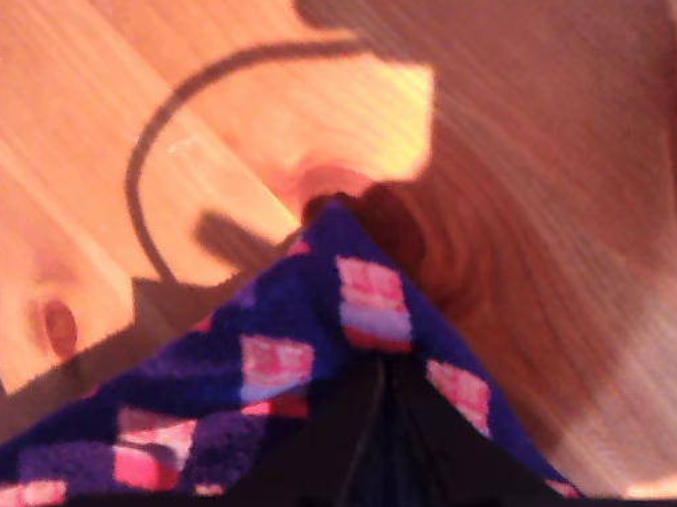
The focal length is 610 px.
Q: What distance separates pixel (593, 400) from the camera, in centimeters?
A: The camera is 13.1 cm from pixel (593, 400).
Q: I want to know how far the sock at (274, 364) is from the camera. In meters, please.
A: The depth is 0.127 m.
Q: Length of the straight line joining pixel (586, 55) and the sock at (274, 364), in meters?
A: Around 0.089 m.
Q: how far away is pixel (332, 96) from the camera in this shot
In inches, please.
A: Depth: 5.4 in.
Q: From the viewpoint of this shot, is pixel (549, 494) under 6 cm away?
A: no
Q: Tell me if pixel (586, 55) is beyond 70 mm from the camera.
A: yes
